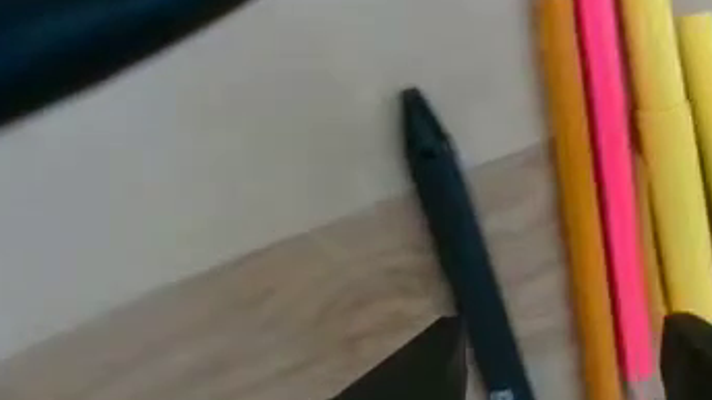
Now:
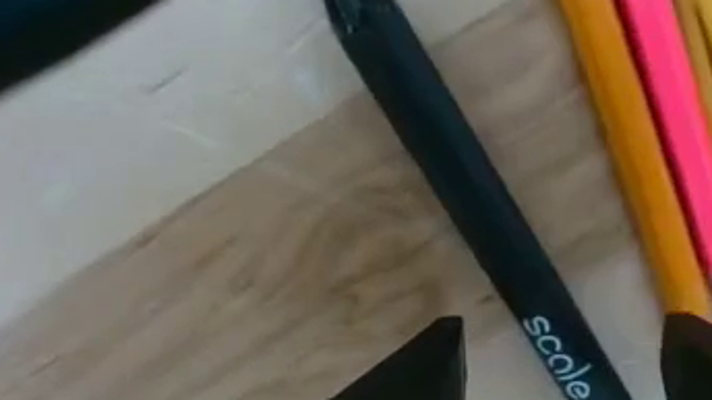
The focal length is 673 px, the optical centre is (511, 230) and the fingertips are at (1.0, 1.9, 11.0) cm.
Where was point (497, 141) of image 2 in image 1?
[490, 249]
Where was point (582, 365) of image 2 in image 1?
out of view
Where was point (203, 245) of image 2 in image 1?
[243, 292]
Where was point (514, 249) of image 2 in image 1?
[493, 327]
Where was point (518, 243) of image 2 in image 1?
[496, 323]
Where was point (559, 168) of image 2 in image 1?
[530, 278]
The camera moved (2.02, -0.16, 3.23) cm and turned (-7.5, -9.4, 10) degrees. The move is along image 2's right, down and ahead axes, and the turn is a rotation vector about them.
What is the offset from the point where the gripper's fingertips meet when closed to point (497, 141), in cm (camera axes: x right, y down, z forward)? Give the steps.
In image 1: (490, 249)
Lens distortion: small
With the camera's turn undone = (490, 249) rotated by (7.5, 9.4, -10) degrees = (597, 154)
Parallax in x = 597 - 497 = 100 px
Pixels from centre = 597 - 511 = 86 px
Depth = (focal length * move right - pixels from centre * move ahead) / parallax = (673 * 2.02 - 86 * 3.23) / 100 = (1359.46 - 277.78) / 100 = 1081.68 / 100 = 10.8 cm
Right of the camera = (x - centre x) * depth / focal length = (497 - 511) * 10.8 / 673 = -0.2 cm
Down from the camera = (y - centre y) * depth / focal length = (141 - 230) * 10.8 / 673 = -1.4 cm
From the fingertips = (right, down, depth) - fingertips = (-0.2, -1.4, 10.8) - (1.0, 1.9, 11.0) = (-1.2, -3.3, -0.2) cm
If I closed now, would that point be between the fingertips? no
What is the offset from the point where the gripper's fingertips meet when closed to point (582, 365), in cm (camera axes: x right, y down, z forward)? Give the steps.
In image 1: out of view, so can't triangulate
Depth ~ 11.3 cm
Right of the camera = (x - centre x) * depth / focal length = (582 - 511) * 11.3 / 673 = 1.2 cm
Down from the camera = (y - centre y) * depth / focal length = (365 - 230) * 11.3 / 673 = 2.3 cm
From the fingertips = (right, down, depth) - fingertips = (1.2, 2.3, 11.3) - (1.0, 1.9, 11.0) = (0.2, 0.4, 0.3) cm
If I closed now, would that point be between the fingertips? yes
